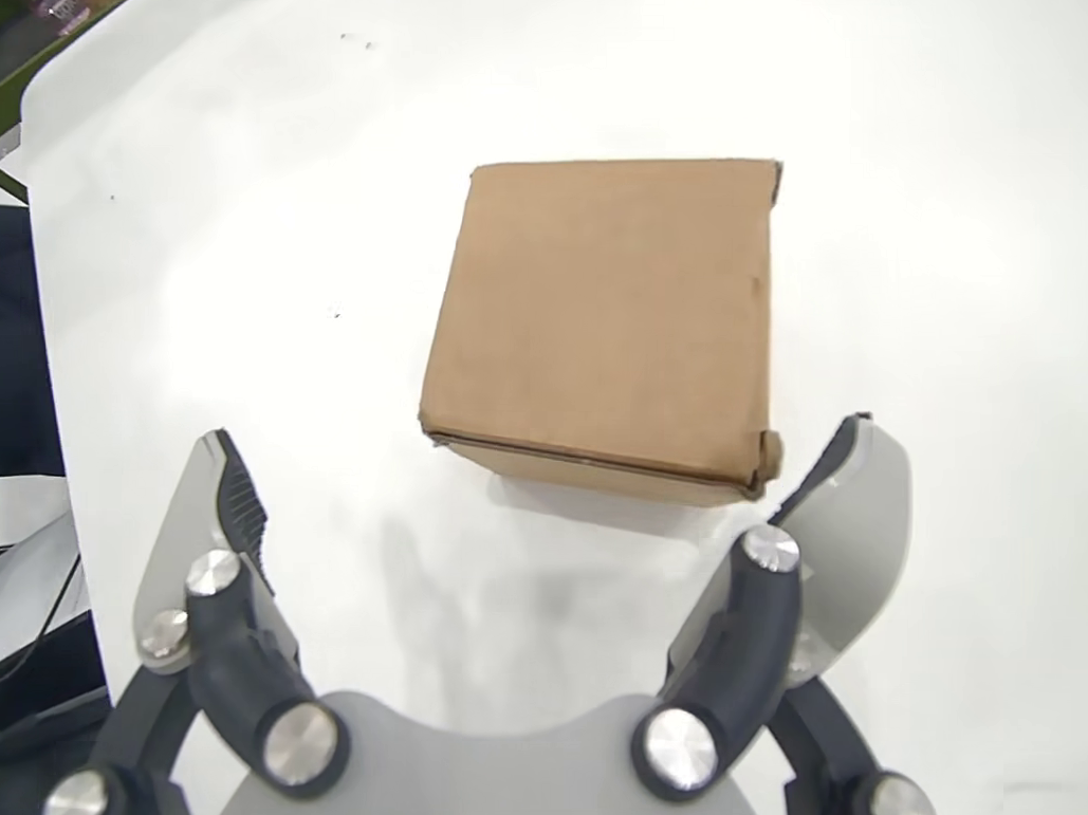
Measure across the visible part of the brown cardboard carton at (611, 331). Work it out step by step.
True span ≈ 8.2 cm
Edges: (436, 331), (768, 331)
Span in pixels = 768 - 436 = 332 px
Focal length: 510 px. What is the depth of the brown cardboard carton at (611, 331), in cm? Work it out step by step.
Depth = focal length · true span / span in pixels = 510 · 8.2 / 332 = 12.6 cm
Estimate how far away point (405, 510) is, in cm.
20.8
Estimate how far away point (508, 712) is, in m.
0.177
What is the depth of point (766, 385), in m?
0.113
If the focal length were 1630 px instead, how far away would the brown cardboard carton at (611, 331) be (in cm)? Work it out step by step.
Depth = focal length · true span / span in pixels = 1630 · 8.2 / 332 = 40.3 cm
